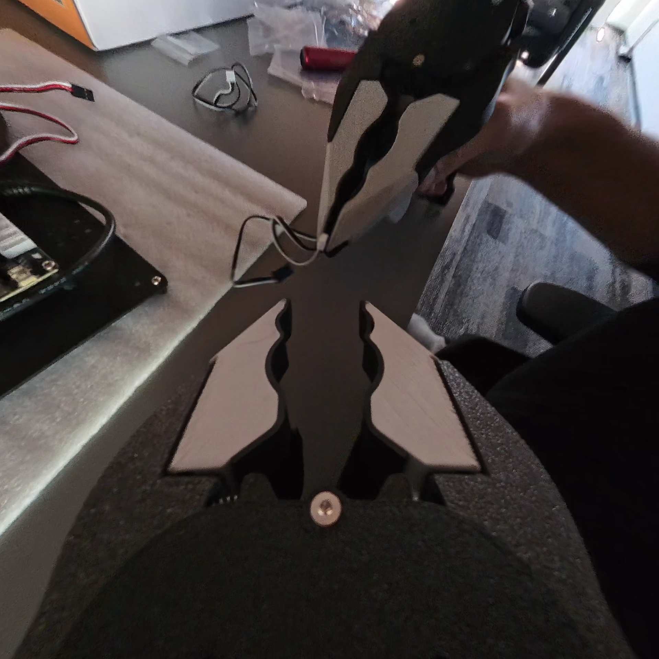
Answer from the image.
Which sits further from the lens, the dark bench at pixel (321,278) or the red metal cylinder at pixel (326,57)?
red metal cylinder

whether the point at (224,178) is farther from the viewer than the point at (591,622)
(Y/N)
Y

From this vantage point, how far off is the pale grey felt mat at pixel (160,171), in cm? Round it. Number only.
21

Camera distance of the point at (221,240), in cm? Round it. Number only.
20

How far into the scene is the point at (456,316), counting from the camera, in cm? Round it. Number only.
115

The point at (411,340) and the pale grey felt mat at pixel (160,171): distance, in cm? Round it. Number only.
23

